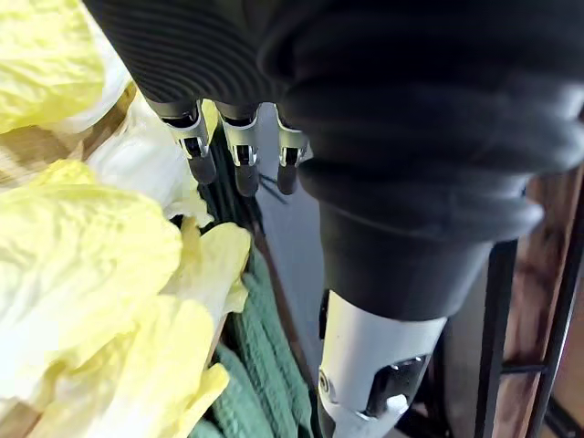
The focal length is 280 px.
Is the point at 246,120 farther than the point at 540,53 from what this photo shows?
Yes

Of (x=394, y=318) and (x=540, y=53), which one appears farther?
(x=394, y=318)

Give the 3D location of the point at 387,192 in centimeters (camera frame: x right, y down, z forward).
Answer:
(1.7, -0.7, 5.3)

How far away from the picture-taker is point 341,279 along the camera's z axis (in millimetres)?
66

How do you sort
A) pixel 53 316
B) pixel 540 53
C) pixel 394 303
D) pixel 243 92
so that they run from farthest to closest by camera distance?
1. pixel 53 316
2. pixel 243 92
3. pixel 394 303
4. pixel 540 53

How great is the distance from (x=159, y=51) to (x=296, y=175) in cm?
12.3

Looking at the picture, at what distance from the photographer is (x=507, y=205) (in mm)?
53

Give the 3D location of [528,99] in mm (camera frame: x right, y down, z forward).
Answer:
(36, -20, 43)

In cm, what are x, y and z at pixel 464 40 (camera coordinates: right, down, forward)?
(2.4, -2.7, 3.9)

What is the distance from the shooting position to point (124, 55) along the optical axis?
3.11 inches

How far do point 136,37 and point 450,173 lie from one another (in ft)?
0.26

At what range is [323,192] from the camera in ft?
0.20

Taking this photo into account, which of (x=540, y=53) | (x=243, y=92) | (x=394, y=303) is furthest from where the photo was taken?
(x=243, y=92)

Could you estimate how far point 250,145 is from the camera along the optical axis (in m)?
0.17

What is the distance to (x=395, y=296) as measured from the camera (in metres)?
0.06

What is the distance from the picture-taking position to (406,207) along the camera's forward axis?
5.2 centimetres

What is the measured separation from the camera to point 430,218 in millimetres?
52

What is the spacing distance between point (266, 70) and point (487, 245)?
0.06m

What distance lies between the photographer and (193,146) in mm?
155

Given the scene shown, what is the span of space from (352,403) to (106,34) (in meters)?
0.12

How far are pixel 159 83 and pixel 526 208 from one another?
106 mm

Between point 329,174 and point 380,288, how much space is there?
27 millimetres

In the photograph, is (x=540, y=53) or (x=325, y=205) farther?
(x=325, y=205)
